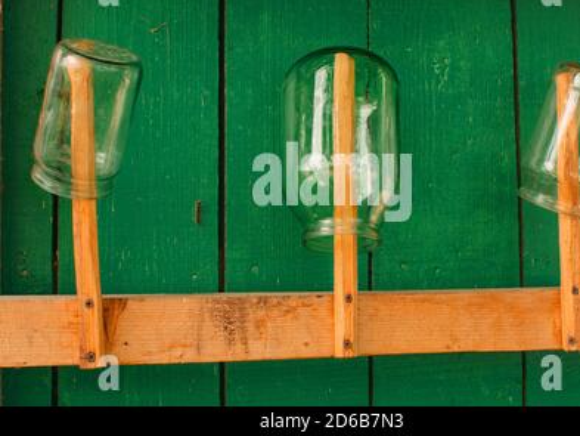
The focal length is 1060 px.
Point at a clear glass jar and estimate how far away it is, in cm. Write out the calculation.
Position in the image: (323, 145)
Endpoints: (329, 250), (341, 48)
Apparent span = sqrt((341 - 329)^2 + (250 - 48)^2) = 202 px
True span ≈ 22.1 cm
Depth = focal length * true span / apparent span = 1060 * 22.1 / 202 = 116.0 cm
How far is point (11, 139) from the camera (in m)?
1.203
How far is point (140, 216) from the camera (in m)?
1.218
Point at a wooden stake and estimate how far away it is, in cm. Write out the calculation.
Position in the image: (84, 215)
Endpoints: (76, 58), (93, 365)
Apparent span = sqrt((93 - 76)^2 + (365 - 58)^2) = 307 px
True span ≈ 30.7 cm
Depth = focal length * true span / apparent span = 1060 * 30.7 / 307 = 106.0 cm
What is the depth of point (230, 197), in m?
1.236
